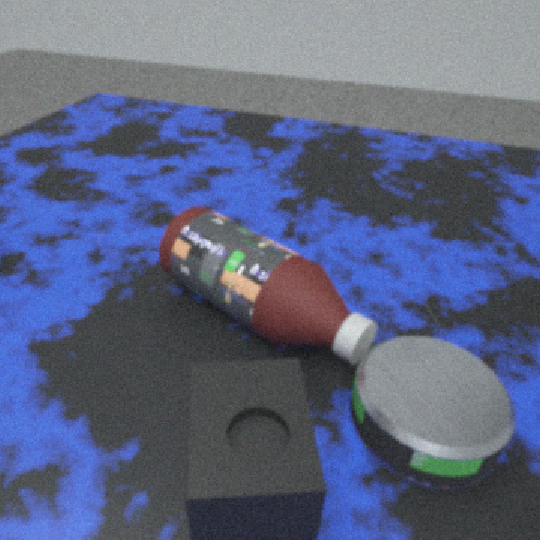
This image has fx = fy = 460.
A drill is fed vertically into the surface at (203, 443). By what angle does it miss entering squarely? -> 0 degrees
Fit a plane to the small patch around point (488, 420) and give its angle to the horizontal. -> 0 degrees
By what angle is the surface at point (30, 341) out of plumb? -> 90 degrees
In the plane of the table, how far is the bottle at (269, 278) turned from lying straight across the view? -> 41 degrees
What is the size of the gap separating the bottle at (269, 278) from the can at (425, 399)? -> 0.4cm
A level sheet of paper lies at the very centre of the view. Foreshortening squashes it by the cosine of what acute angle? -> 53 degrees
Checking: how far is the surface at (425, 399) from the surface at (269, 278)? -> 11.5cm
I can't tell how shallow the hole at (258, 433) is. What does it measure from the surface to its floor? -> 0.7cm
